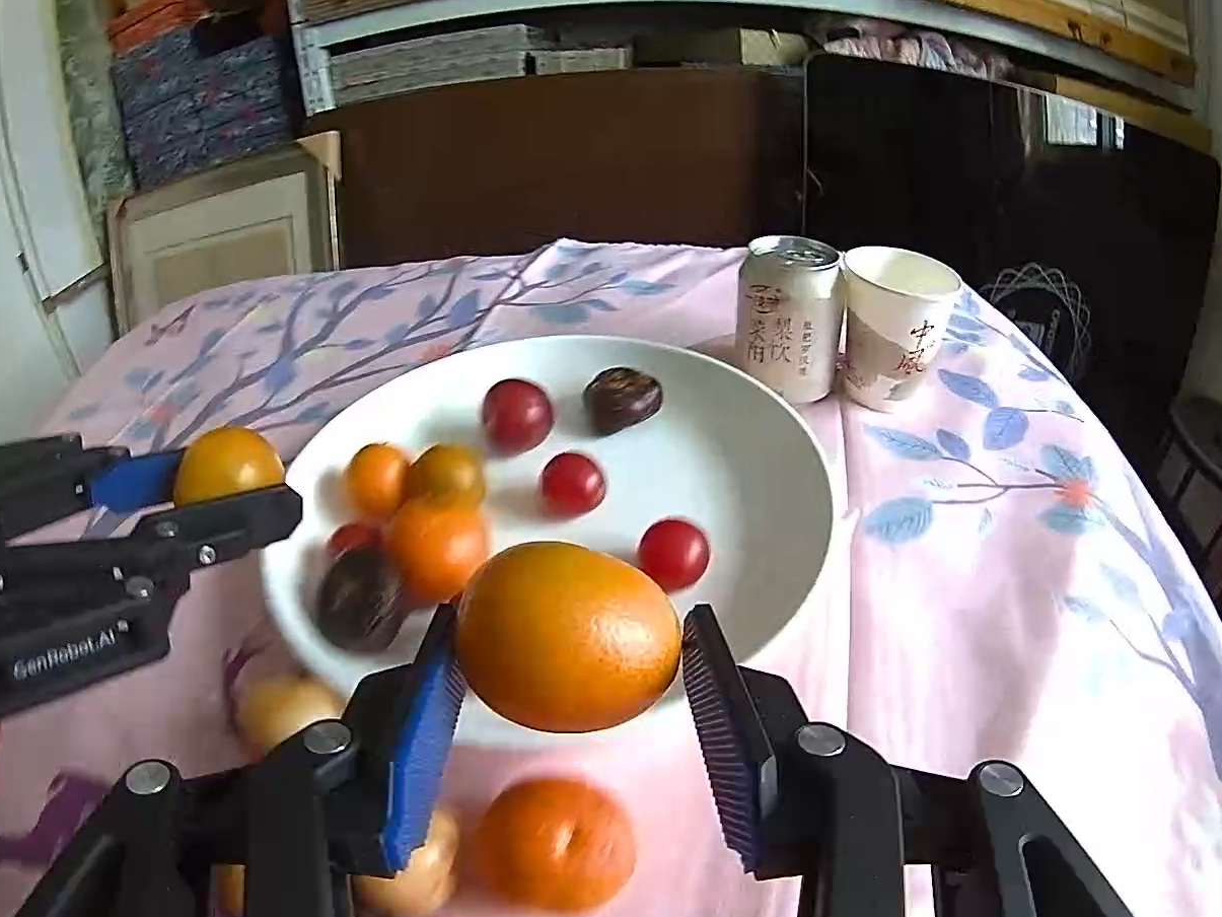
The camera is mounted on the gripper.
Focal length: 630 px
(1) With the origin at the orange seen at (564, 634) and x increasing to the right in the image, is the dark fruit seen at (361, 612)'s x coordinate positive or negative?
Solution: negative
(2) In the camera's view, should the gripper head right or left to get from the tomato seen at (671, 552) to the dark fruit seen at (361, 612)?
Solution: left
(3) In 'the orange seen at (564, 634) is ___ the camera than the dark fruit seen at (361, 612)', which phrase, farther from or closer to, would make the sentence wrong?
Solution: farther from
